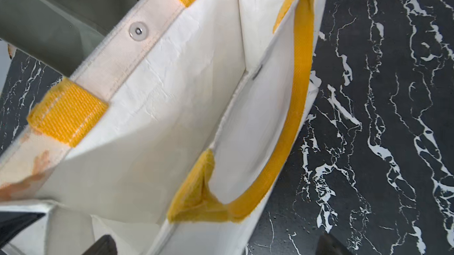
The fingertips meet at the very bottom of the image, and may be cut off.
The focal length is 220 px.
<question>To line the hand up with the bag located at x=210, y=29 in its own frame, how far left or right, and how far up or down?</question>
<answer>0.01 m left / 0.07 m up.</answer>
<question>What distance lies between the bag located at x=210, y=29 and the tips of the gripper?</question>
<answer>About 0.18 m.</answer>
